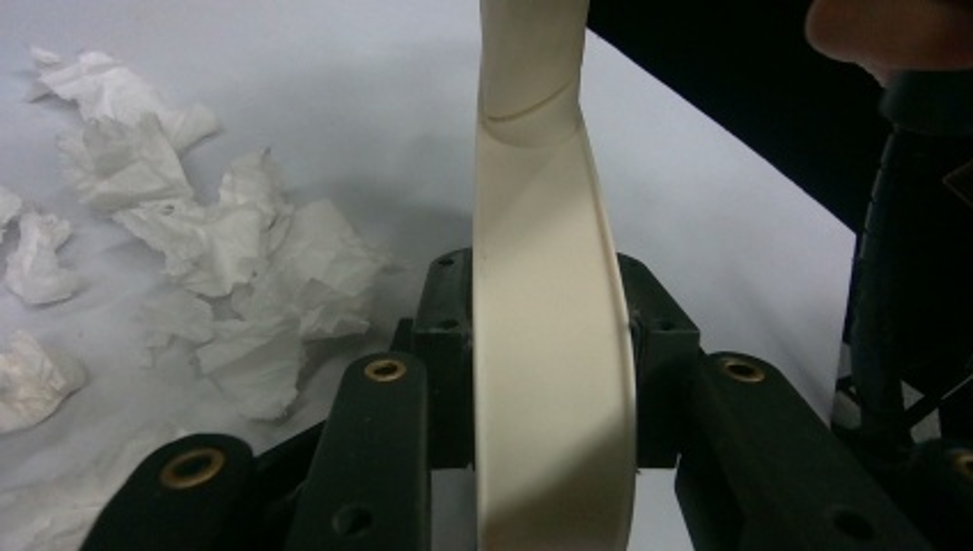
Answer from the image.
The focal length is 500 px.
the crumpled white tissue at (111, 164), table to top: 0.031 m
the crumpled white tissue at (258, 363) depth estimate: 0.142 m
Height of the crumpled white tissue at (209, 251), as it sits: 0.021 m
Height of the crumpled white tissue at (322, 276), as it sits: 0.026 m
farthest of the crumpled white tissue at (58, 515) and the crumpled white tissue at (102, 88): The crumpled white tissue at (102, 88)
